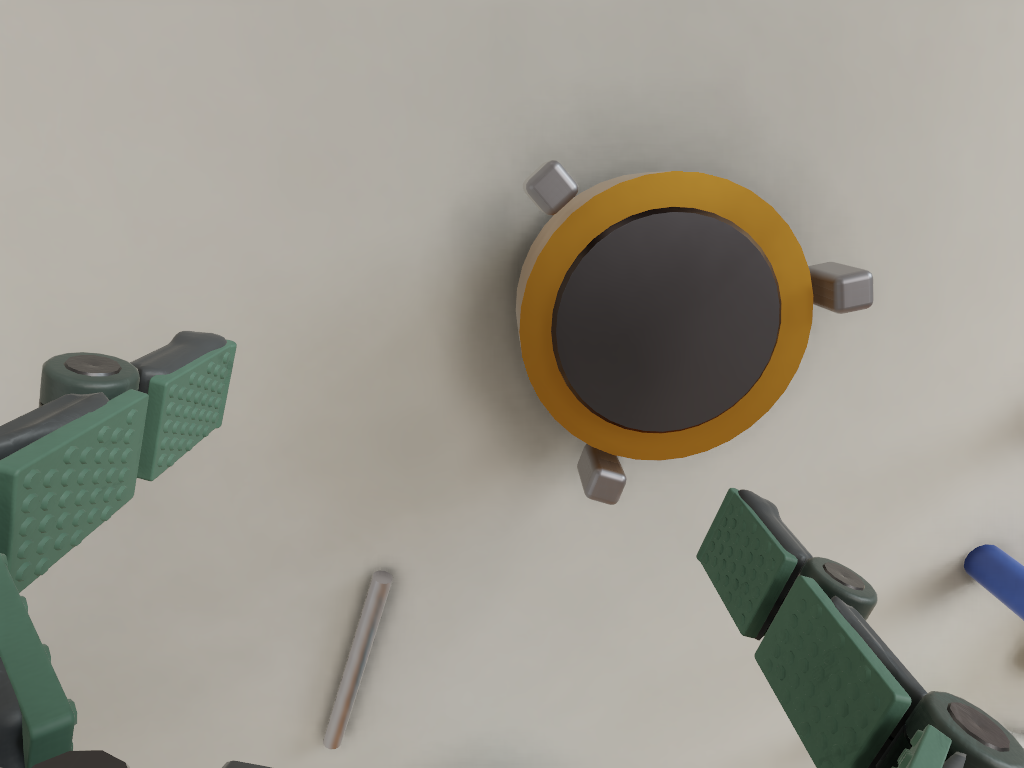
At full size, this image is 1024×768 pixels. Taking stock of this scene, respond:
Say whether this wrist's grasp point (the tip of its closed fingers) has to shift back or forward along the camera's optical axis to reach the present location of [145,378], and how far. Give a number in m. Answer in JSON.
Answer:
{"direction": "back", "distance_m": 0.044}

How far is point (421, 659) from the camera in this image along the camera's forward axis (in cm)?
32.3

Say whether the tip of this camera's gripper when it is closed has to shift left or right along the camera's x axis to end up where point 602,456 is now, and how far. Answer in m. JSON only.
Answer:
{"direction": "right", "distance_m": 0.044}

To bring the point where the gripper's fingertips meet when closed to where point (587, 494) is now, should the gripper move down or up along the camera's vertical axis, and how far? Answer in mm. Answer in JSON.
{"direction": "down", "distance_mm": 22}

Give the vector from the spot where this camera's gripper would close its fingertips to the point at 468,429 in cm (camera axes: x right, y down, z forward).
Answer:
(-1.2, 0.1, 11.4)

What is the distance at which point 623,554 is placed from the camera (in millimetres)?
306

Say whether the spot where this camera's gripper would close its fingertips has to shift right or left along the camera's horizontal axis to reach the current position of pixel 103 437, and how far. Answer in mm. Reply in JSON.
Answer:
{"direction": "left", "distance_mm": 62}

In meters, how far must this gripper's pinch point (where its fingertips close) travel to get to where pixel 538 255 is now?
0.079

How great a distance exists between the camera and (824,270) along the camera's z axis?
22.1cm

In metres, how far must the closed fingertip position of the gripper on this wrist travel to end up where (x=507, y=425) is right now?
0.114

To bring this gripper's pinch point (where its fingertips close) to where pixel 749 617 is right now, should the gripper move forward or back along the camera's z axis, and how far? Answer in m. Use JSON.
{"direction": "back", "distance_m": 0.020}

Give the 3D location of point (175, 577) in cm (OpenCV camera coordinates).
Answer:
(-16.7, 9.6, 30.3)

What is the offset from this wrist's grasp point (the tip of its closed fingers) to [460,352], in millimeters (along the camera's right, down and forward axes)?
(-15, -34, 102)

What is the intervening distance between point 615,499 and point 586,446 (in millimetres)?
27

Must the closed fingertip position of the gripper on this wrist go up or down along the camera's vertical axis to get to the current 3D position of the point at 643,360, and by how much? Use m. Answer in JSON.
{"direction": "up", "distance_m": 0.028}

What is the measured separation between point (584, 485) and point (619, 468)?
0.015 metres

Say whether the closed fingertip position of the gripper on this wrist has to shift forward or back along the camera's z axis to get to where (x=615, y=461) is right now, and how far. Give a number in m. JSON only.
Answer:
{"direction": "forward", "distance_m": 0.072}

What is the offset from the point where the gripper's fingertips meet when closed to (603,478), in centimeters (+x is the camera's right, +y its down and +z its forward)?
(4.2, 1.6, 6.1)

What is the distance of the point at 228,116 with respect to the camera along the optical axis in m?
0.238

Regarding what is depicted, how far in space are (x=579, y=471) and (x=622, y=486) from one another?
23 millimetres
